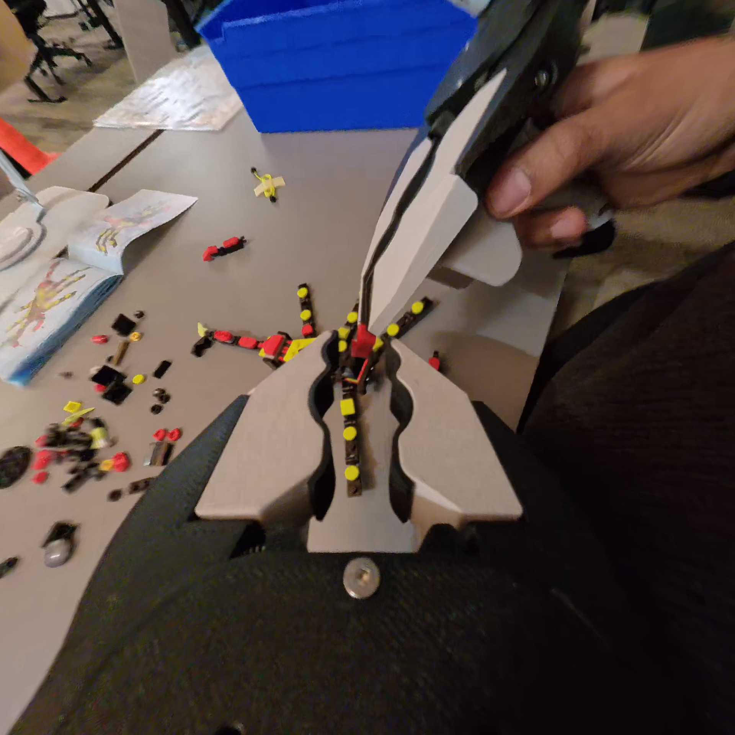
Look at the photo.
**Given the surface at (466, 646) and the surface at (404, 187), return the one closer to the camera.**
surface at (466, 646)

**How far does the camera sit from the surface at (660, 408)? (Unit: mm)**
88

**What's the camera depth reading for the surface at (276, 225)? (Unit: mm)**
313

